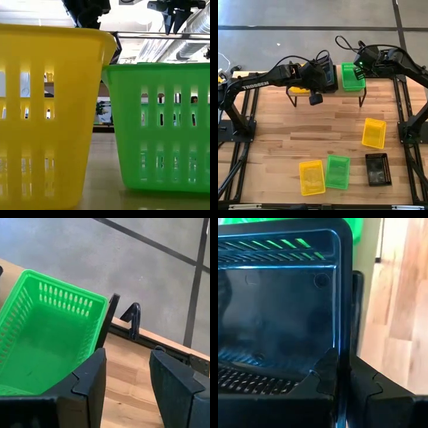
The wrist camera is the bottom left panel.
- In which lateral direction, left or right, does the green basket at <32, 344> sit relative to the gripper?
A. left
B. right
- A
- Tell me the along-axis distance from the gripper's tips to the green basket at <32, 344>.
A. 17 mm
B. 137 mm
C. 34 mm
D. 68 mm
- B
